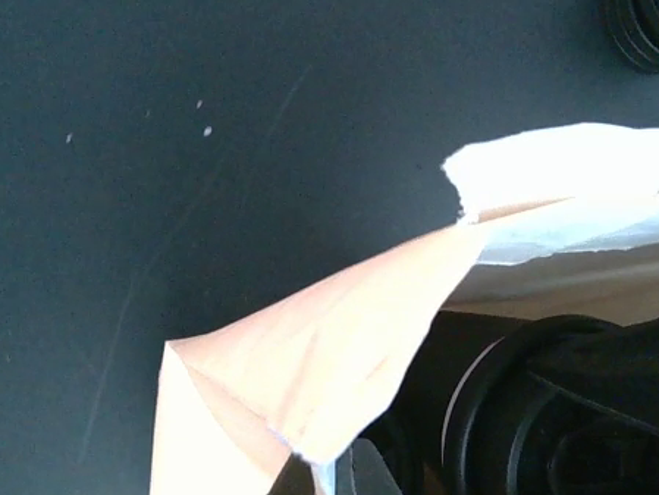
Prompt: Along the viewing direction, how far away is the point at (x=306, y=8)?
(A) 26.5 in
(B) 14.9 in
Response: B

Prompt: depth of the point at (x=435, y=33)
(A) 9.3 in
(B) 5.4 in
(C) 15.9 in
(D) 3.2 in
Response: C

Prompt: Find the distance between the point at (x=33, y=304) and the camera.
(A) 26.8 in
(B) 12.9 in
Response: B

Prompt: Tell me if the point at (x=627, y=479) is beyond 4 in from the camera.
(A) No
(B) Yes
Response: B

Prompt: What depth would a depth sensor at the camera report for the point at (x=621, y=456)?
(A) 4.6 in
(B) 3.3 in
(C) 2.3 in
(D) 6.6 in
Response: D

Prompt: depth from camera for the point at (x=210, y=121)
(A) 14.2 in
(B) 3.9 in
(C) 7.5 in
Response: A

